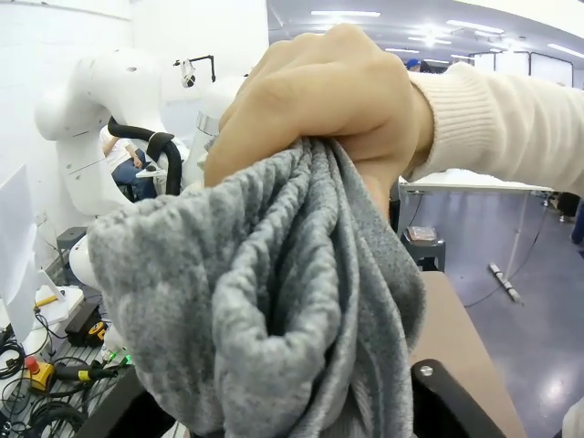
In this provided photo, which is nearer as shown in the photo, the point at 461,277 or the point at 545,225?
the point at 461,277

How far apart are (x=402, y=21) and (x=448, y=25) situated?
0.77m

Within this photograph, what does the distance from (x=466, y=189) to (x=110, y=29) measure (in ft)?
13.31

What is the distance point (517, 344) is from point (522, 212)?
907 millimetres

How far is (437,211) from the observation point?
11.311ft

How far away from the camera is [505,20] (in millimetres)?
3287

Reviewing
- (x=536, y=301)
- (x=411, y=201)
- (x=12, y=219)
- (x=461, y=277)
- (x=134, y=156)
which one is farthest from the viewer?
(x=411, y=201)

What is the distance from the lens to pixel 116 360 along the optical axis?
73.1cm

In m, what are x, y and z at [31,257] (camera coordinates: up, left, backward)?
(-0.090, 0.799, -0.792)

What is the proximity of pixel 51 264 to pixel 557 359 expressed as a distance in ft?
13.03

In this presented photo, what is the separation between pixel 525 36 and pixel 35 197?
22.429 ft

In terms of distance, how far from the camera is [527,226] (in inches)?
115.05

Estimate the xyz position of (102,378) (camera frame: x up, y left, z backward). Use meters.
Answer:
(-0.375, 0.474, -0.677)

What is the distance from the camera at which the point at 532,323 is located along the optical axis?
170.8 centimetres

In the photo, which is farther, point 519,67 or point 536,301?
point 519,67

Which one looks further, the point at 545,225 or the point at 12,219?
the point at 545,225

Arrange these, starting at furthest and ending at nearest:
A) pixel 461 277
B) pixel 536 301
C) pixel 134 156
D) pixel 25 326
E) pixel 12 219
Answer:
pixel 134 156
pixel 461 277
pixel 536 301
pixel 12 219
pixel 25 326

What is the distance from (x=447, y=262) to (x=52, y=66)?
4.02m

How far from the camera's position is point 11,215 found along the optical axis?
70.6cm

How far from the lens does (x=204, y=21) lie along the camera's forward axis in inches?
134.99

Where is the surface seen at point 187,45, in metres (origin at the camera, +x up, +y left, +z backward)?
(2.277, 1.294, -3.543)

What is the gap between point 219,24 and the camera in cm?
346.1

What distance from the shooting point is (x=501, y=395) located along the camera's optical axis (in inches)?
18.84
